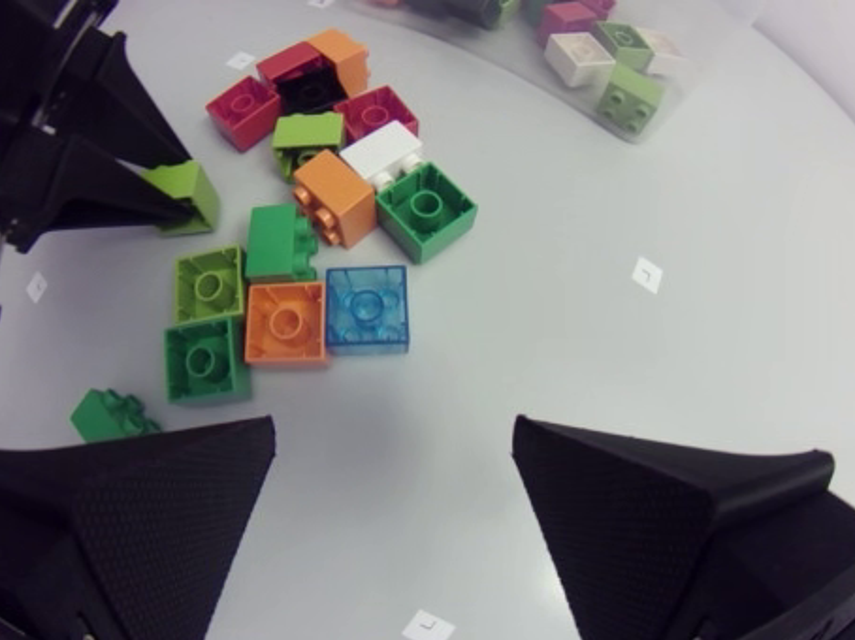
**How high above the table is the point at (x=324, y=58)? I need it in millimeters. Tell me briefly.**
Relative to the table, the height of the point at (x=324, y=58) is 28 millimetres.

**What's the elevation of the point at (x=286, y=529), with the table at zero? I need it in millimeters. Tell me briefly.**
The point at (x=286, y=529) is 0 millimetres above the table.

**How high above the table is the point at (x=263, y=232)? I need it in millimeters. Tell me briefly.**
Relative to the table, the height of the point at (x=263, y=232) is 31 millimetres.

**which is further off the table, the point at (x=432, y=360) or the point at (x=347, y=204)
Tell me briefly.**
The one that's higher is the point at (x=347, y=204).

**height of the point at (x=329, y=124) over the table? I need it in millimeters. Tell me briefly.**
Relative to the table, the height of the point at (x=329, y=124) is 32 millimetres.

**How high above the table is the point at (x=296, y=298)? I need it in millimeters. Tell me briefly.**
Relative to the table, the height of the point at (x=296, y=298) is 16 millimetres.

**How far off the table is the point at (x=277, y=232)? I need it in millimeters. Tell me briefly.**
The point at (x=277, y=232) is 31 millimetres above the table.

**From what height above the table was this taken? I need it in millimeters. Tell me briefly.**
The lens's height over the table is 177 millimetres.

